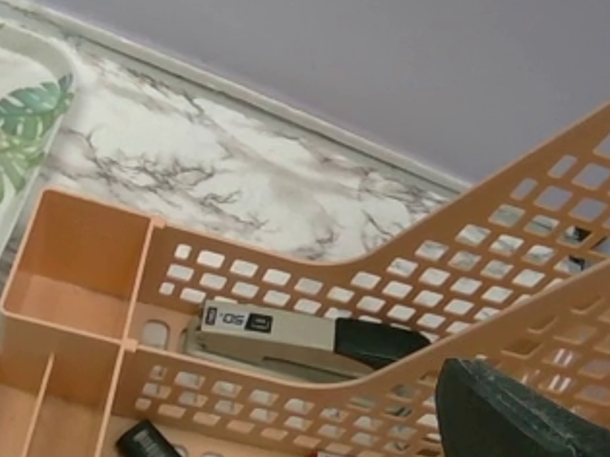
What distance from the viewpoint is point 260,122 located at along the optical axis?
0.633 meters

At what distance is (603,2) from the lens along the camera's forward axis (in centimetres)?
56.1

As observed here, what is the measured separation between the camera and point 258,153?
2.005ft

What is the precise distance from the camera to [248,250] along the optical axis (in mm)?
436

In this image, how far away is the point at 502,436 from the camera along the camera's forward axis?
11.5cm

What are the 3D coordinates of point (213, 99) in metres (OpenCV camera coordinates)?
(-0.076, -0.105, 0.630)

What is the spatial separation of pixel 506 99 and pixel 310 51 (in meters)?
0.161

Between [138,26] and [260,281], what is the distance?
287mm

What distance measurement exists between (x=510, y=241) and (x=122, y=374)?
279 mm

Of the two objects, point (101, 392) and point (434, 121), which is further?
point (434, 121)

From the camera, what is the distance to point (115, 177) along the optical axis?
542 millimetres

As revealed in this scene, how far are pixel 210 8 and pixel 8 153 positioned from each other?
0.664ft

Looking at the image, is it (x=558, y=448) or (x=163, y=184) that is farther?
(x=163, y=184)

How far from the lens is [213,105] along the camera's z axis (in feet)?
2.052

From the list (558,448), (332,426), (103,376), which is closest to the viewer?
(558,448)

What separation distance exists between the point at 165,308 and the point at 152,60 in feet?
0.798

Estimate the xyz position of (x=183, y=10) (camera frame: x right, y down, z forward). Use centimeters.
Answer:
(-9.9, -17.4, 61.6)

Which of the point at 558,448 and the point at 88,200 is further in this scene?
the point at 88,200

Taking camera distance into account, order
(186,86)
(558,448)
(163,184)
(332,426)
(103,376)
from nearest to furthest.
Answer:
(558,448), (103,376), (332,426), (163,184), (186,86)

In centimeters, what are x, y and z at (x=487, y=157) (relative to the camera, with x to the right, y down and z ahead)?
(15.5, -6.0, 67.3)

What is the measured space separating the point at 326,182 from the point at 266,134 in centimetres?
6.3

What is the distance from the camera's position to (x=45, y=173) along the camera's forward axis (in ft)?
1.709

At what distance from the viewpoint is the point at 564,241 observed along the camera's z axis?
0.425 m
